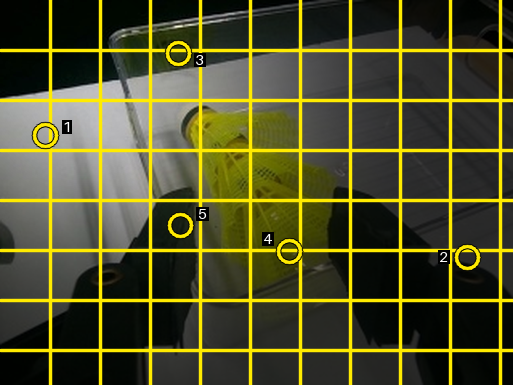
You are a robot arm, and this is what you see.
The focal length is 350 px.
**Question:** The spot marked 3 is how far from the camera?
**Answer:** 20.4 cm

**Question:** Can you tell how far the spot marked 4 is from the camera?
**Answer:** 14.9 cm

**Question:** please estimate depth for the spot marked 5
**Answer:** 8.0 cm

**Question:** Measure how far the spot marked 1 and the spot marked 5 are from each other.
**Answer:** 20.2 cm

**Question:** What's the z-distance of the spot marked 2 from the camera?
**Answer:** 21.9 cm

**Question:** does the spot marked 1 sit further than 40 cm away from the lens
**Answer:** No

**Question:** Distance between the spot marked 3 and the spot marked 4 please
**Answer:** 13.5 cm

